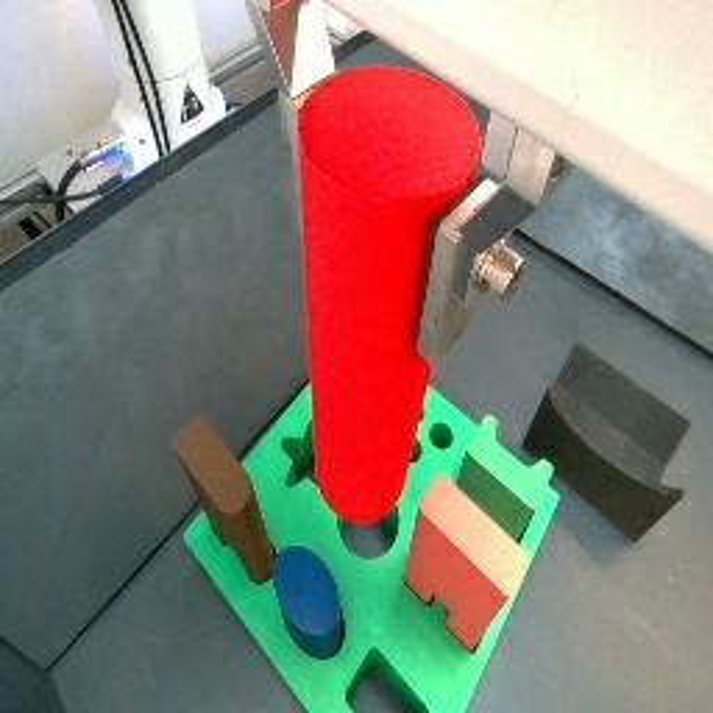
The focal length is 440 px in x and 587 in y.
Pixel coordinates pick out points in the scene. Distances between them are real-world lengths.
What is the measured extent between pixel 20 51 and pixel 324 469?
828mm

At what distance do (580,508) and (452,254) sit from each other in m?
0.393

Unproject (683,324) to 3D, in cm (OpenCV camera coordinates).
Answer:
(39.9, -3.1, 51.3)

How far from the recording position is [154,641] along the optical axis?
14.47 inches

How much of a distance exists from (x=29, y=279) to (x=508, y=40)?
38.8 centimetres

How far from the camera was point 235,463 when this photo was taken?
0.921ft

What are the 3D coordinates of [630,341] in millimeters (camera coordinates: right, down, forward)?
(342, -17, 522)

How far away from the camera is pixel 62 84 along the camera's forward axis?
768 millimetres

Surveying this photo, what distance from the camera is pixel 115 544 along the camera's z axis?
379 millimetres

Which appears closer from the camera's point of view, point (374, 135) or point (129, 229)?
point (374, 135)

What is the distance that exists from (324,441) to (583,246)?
1.657 ft

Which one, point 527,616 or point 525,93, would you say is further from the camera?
point 527,616

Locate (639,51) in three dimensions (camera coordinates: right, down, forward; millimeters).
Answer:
(41, -33, 61)

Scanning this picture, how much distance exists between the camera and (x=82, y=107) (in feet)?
2.638

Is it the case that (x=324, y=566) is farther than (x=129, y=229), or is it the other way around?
(x=129, y=229)

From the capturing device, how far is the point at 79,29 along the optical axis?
2.504 feet

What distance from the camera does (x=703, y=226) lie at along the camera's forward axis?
0.061 meters

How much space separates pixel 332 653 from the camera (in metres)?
0.317

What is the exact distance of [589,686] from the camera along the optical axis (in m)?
0.351

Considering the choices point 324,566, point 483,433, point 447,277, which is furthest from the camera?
point 483,433

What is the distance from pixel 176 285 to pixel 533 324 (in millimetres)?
410

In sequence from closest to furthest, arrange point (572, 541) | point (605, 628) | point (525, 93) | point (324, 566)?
point (525, 93)
point (324, 566)
point (605, 628)
point (572, 541)

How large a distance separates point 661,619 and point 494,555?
0.786 feet
